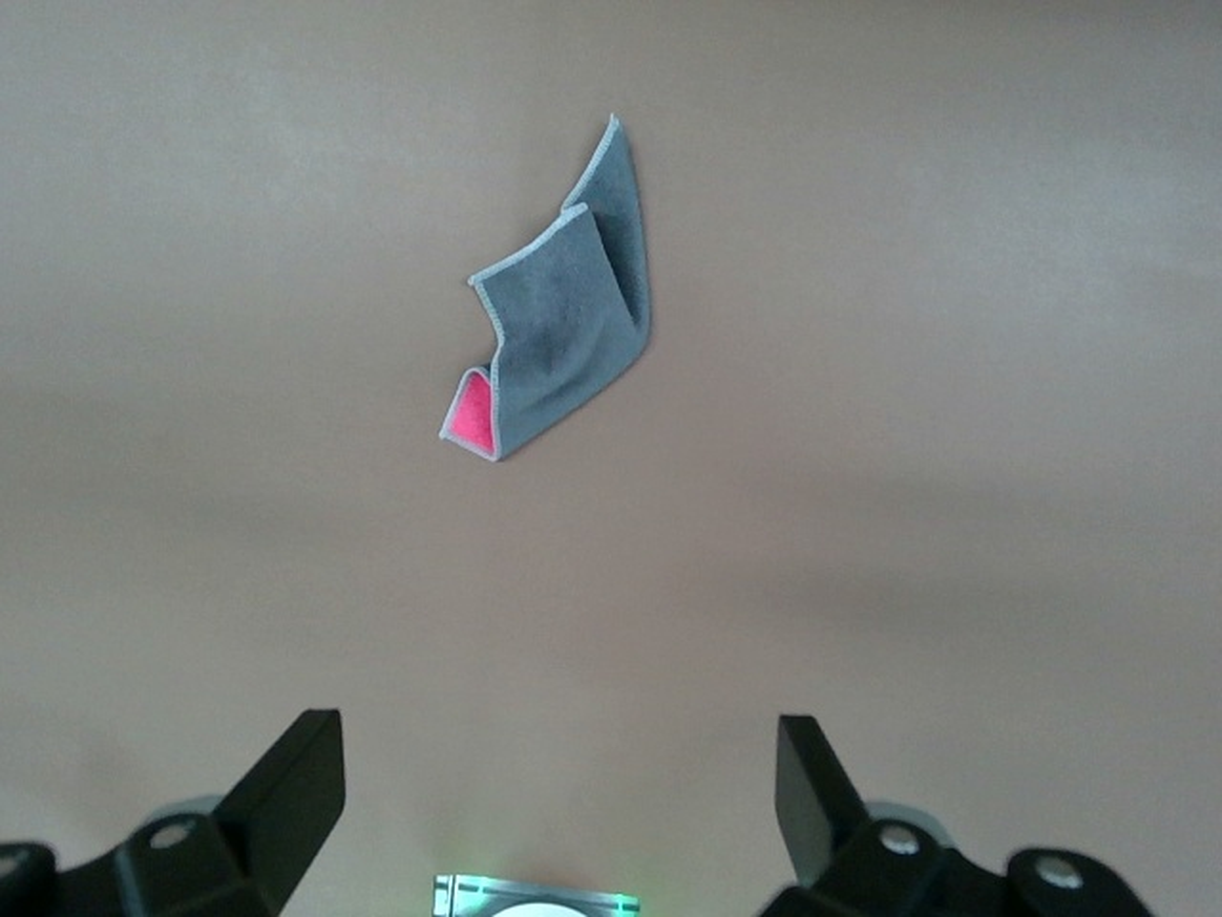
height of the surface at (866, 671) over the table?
It's 0.0 cm up.
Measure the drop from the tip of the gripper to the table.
The tips are 43.3 cm up.
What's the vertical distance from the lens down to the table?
It's 57.7 cm up.
